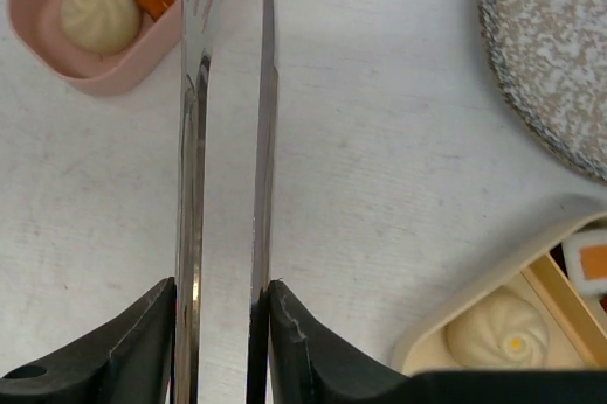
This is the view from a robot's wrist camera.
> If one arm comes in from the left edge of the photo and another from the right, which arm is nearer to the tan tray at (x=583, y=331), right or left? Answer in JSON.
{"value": "right"}
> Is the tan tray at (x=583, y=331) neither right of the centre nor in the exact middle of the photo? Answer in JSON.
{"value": "no"}
